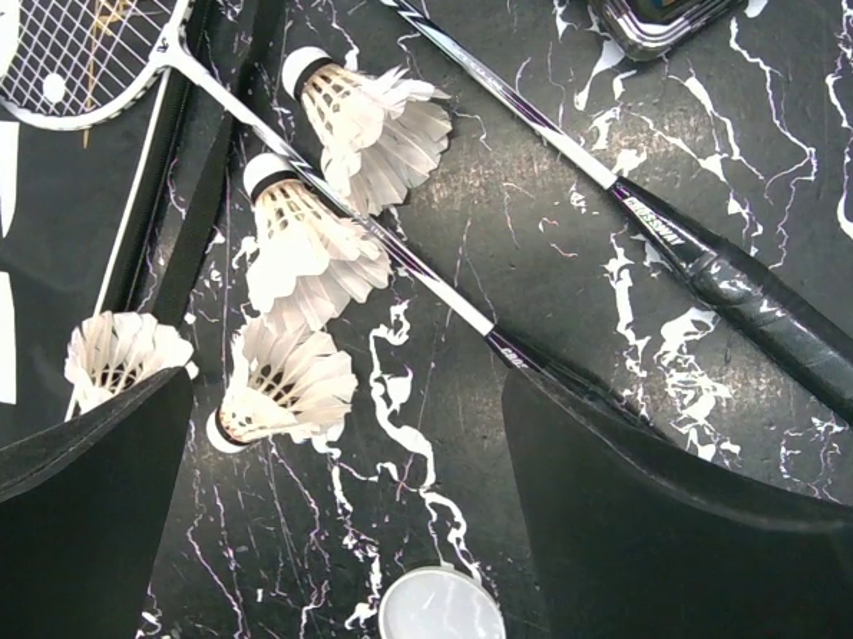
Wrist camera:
### With a dark bar growing down from the image's top, would the white feather shuttlecock at (125, 346) stay uncovered longer than the small round white lid at (437, 606)?
no

### Does dragging the white feather shuttlecock at (125, 346) rightward take it away from the middle of the image?
no

### Seen from the camera, does reaching the white feather shuttlecock at (125, 346) from its left put the hand between the small round white lid at (437, 606) and the white feather shuttlecock at (125, 346)?
no

